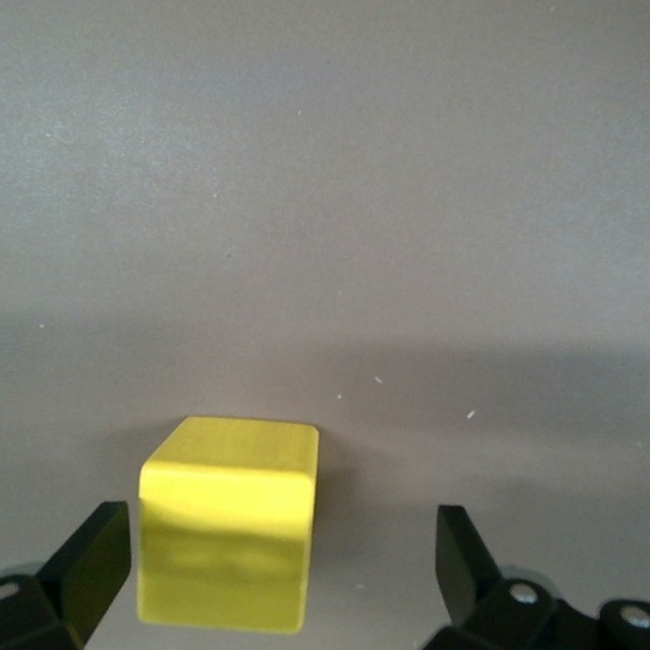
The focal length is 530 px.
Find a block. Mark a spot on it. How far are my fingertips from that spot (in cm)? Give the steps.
Where the fingertips would meet: pixel (288, 518), depth ≈ 16.4 cm
Block: pixel (228, 543), depth ≈ 14.8 cm
Forward = object depth - fingertip depth = 14.8 - 16.4 = -1.6 cm
Right of the fingertips ≈ -1.6 cm
Down from the fingertips ≈ 0.2 cm
Total distance = √(forward² + right² + down²) = √((-1.6)² + (-1.6)² + 0.2²) = 2.3 cm
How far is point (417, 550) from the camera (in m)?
0.20
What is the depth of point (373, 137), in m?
0.18
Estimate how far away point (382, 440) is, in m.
0.20
